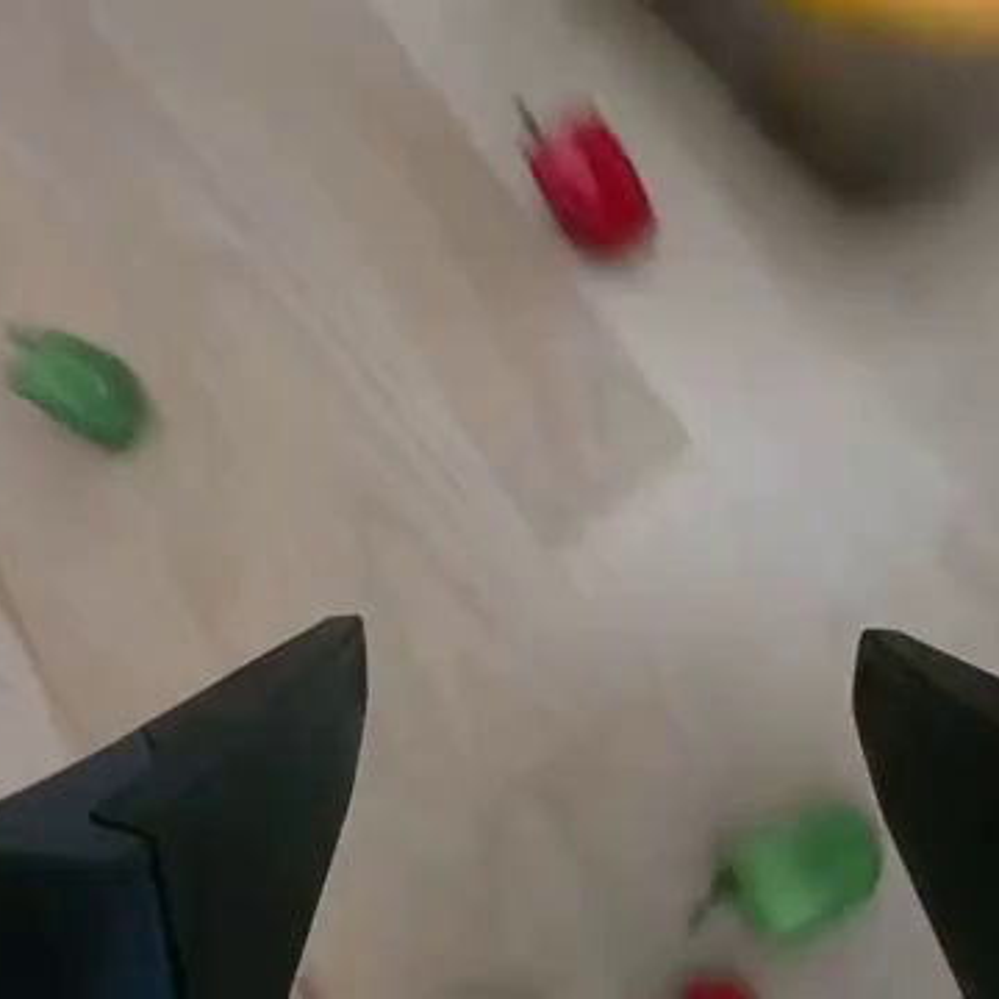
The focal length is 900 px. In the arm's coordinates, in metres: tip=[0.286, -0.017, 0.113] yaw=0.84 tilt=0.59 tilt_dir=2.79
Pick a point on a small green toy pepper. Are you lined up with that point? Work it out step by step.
Small green toy pepper: pixel (795, 878)
Where the gripper would land: (694, 668)
Error right in the picture ≈ 0.022 m
Error up in the picture ≈ -0.044 m
Picture right, in the arm's axes = (cos(yaw), sin(yaw)) = (cos(0.84), sin(0.84)) = (0.667, 0.745)
Picture up, in the arm's axes = (-sin(yaw), cos(yaw)) = (-0.745, 0.667)
Move = error right · picture right + error up · picture up = 0.022 · (0.667, 0.745) + (-0.044) · (-0.745, 0.667) = (0.047, -0.013) m
Target = tip + move = (0.286, -0.017) + (0.047, -0.013) = (0.333, -0.030) m
Distance to move = √(0.047² + (-0.013)²) = 0.049 m
Lined up (within 0.02 m)? 0.049 ≥ 0.02, so no
